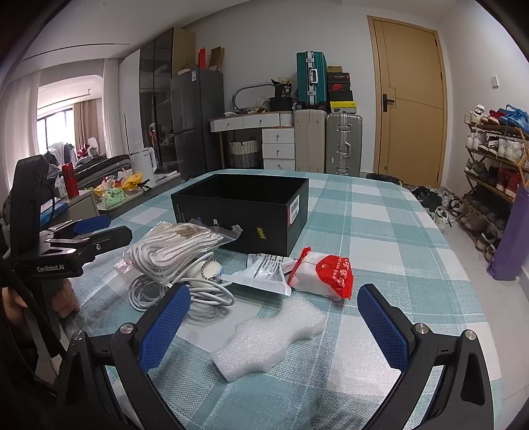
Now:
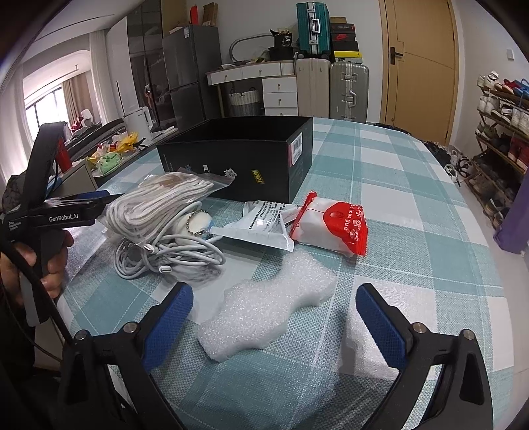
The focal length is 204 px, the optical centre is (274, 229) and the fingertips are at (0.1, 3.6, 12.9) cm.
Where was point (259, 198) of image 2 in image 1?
[261, 251]
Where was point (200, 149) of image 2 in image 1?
[210, 204]
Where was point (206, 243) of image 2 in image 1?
[220, 286]
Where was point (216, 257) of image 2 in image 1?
[226, 299]
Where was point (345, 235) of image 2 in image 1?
[334, 282]
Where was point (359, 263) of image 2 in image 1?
[346, 305]
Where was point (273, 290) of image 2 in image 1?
[275, 324]
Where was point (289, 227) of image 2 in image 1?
[287, 277]
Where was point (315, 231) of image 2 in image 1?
[309, 280]
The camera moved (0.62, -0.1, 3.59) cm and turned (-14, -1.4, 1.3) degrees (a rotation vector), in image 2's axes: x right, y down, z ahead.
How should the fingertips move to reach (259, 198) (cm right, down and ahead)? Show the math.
In image 1: (261, 251)
Lens distortion: small
Without the rotation = (261, 251) rotated by (14, 1.4, -1.3) degrees = (266, 201)
Shift in x = 266 - 259 = 7 px, too small to triangulate
Depth by eye ~ 21.6 cm
Right of the camera = (x - centre x) * depth / focal length = (259 - 274) * 21.6 / 204 = -1.6 cm
Down from the camera = (y - centre y) * depth / focal length = (198 - 229) * 21.6 / 204 = -3.3 cm
Offset = (right, down, depth) - fingertips = (-1.6, -3.3, 21.6) - (0.1, 3.6, 12.9) = (-1.7, -6.9, 8.7) cm
Would closing now pinch that exact spot? no
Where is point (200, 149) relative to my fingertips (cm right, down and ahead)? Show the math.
In image 1: (210, 204)
Lens distortion: too large to triangulate
Depth by eye ~ 19.9 cm
Right of the camera ~ -8.1 cm
Down from the camera ~ -8.7 cm
Offset = (right, down, depth) - fingertips = (-8.1, -8.7, 19.9) - (0.1, 3.6, 12.9) = (-8.2, -12.3, 7.0) cm
Would closing now pinch that exact spot? no
